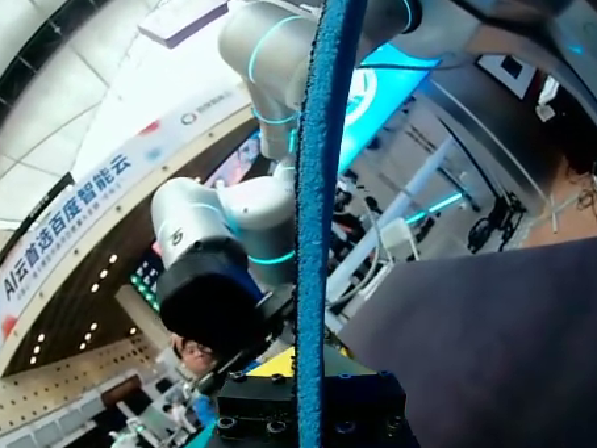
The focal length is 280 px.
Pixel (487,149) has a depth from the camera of 5 feet.
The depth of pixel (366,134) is 5 feet.
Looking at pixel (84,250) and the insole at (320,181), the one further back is pixel (84,250).
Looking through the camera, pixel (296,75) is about 1 foot away.
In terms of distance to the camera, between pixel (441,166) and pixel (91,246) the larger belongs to pixel (91,246).
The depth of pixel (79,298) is 17 feet.
